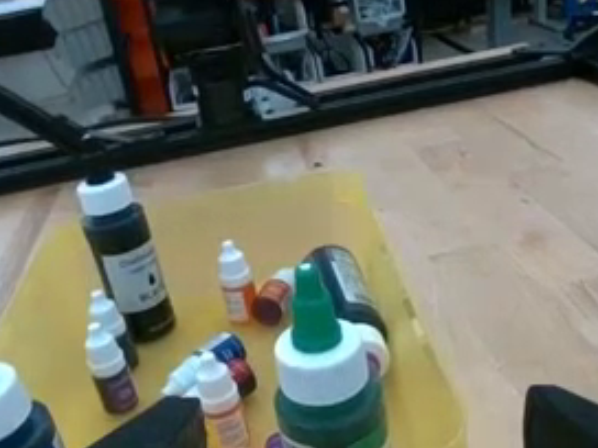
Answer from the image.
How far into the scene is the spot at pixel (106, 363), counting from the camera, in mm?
Approx. 328 millimeters.
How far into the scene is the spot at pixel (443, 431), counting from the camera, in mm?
Approx. 241 millimeters.
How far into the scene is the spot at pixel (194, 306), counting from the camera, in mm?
Approx. 433 millimeters.
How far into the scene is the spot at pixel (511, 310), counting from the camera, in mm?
Approx. 381 millimeters.
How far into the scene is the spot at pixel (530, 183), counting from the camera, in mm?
Approx. 526 millimeters.
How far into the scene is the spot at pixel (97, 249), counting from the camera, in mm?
Approx. 377 millimeters.
